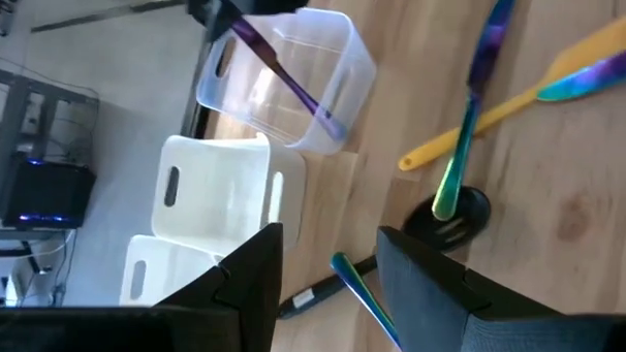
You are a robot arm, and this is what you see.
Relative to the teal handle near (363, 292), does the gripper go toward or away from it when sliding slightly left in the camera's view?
away from
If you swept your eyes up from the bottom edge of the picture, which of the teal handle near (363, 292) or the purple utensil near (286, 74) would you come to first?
the teal handle
